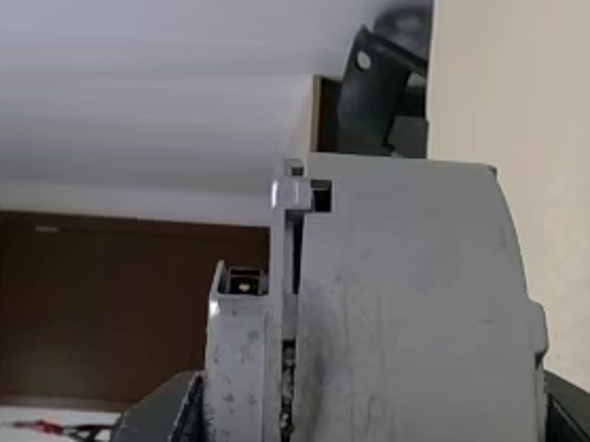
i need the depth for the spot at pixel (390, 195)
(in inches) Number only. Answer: 3.6
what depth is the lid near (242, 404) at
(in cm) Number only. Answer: 8.4
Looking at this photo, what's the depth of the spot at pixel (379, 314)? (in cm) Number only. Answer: 8.3
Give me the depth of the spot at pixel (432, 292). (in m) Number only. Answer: 0.085
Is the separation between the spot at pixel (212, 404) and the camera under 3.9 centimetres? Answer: no
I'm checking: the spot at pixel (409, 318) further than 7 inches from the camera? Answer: no
